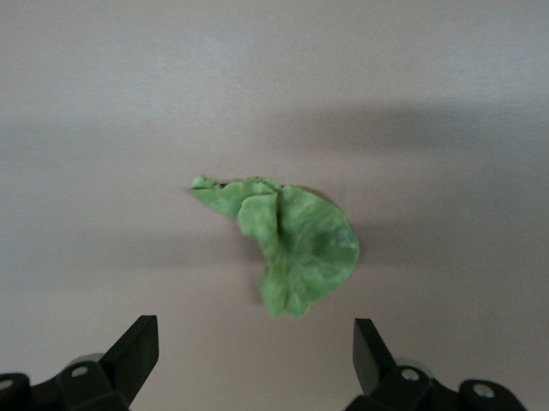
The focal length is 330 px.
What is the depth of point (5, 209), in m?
0.271
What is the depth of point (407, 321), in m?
0.283
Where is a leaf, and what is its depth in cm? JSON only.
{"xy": [305, 239], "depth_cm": 25.5}
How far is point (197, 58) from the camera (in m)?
0.232
